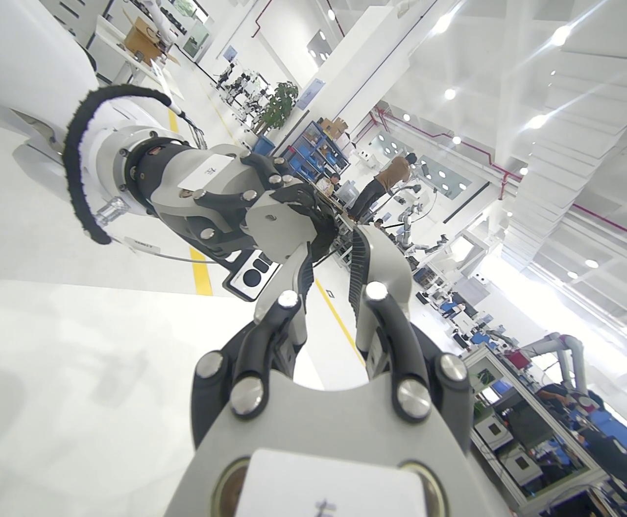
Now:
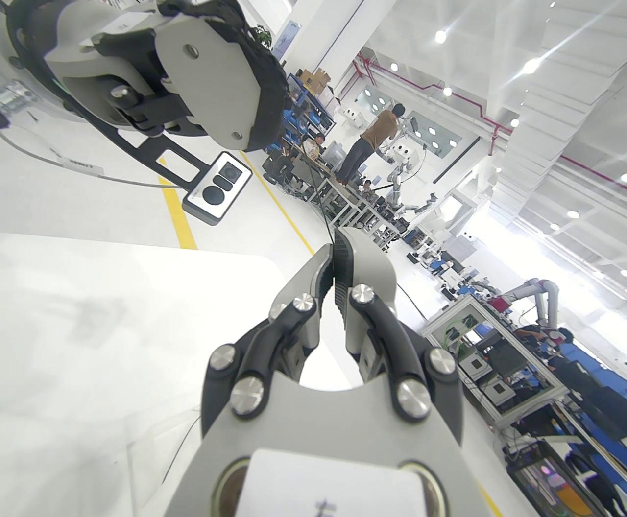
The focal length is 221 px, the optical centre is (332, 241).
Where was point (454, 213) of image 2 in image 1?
[465, 254]
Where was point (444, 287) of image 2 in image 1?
[455, 332]
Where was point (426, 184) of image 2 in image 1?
[437, 224]
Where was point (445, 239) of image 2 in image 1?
[456, 280]
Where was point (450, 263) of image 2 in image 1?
[462, 306]
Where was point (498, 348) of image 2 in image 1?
[518, 412]
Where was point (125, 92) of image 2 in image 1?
[212, 234]
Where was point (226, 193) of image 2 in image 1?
[262, 274]
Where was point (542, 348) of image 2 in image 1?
[571, 417]
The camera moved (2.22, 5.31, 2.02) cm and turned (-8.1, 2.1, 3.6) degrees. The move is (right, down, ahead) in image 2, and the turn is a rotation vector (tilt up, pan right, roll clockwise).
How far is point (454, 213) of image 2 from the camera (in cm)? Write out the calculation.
In image 1: (465, 254)
Lens distortion: small
Without the rotation = (465, 254) rotated by (8.1, -2.1, -3.6) degrees = (454, 215)
Disparity in y = 215 - 213 = 2 px, too small to triangulate
Depth by eye ≈ 587.7 cm
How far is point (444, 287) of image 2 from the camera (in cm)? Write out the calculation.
In image 1: (455, 332)
Lens distortion: small
Without the rotation = (455, 332) rotated by (8.1, -2.1, -3.6) degrees = (444, 289)
Disparity in y = 289 - 287 = 2 px, too small to triangulate
Depth by eye ≈ 588.8 cm
